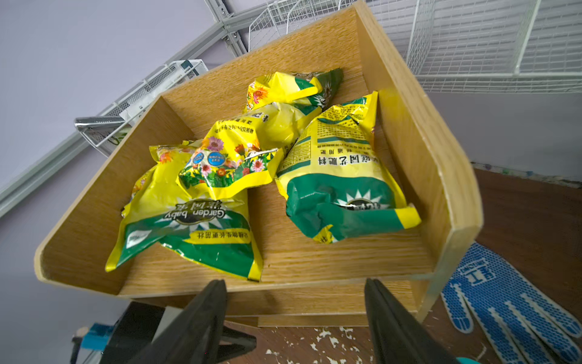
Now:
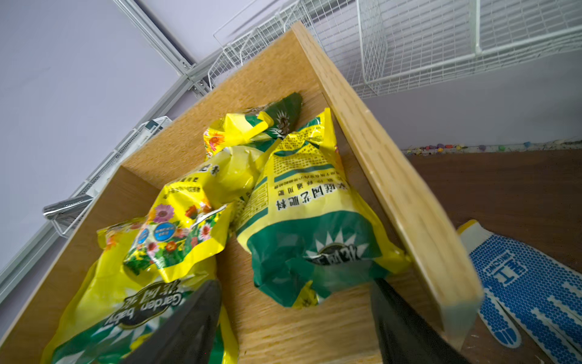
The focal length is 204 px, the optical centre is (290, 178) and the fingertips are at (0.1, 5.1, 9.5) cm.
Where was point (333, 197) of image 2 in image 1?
[366, 166]
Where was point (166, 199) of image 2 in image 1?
[217, 133]
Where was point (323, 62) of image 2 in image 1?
[387, 46]
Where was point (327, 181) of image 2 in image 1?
[364, 153]
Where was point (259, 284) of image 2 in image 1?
[292, 214]
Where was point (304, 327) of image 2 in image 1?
[321, 255]
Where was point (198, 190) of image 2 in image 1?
[251, 132]
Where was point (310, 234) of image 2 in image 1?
[343, 188]
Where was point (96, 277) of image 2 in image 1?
[155, 181]
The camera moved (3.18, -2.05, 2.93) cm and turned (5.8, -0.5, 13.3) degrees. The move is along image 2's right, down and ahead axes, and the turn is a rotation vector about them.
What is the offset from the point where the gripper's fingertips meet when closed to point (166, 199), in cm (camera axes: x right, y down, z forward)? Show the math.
In image 1: (217, 133)
Lens distortion: small
With the camera's turn undone = (217, 133) rotated by (-5.8, 0.5, -13.3) degrees = (214, 172)
Disparity in x = 214 - 166 = 48 px
Pixels from centre = 214 - 290 = -76 px
Depth = (focal length × move right - pixels from centre × move ahead) / disparity = (204 × 3.18 - (-76) × 2.93) / 48 = (648.72 - (-222.68)) / 48 = 871.4 / 48 = 18.2 cm
Right of the camera ≈ -11.1 cm
Down from the camera ≈ 1.7 cm
Offset = (right, down, depth) - fingertips = (-11.1, 1.7, 18.2) - (0.1, 5.1, 9.5) = (-11.2, -3.4, 8.7) cm
If I closed now, would that point be between the fingertips? no
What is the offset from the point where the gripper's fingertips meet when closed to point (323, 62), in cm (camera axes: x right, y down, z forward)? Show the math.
In image 1: (387, 46)
Lens distortion: small, but non-square pixels can throw off triangulation
Estimated depth ≈ 13.5 cm
Right of the camera ≈ 2.2 cm
Down from the camera ≈ -7.2 cm
Offset = (right, down, depth) - fingertips = (2.2, -7.2, 13.5) - (0.1, 5.1, 9.5) = (2.1, -12.3, 4.0) cm
If I closed now, would that point be between the fingertips? no
